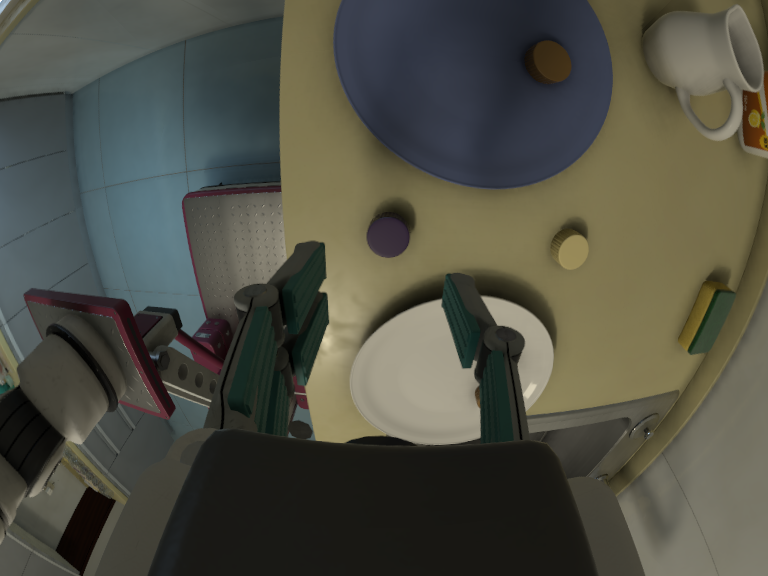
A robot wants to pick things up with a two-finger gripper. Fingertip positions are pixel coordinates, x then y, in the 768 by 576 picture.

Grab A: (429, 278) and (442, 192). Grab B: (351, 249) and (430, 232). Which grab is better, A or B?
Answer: B

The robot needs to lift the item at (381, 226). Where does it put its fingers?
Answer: [[353, 231], [422, 234]]

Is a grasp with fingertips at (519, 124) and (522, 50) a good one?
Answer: No

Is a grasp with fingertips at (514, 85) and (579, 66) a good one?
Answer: Yes

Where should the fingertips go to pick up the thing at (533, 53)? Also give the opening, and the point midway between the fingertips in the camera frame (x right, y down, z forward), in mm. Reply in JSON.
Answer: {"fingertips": [[526, 32], [560, 96]], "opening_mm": 53, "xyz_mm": [112, -156, 153]}

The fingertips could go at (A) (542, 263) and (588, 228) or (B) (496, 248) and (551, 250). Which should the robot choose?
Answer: A

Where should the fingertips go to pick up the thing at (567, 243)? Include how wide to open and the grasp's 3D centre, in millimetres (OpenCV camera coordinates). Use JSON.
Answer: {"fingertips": [[549, 271], [582, 220]], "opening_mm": 52, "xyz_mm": [152, -35, 222]}

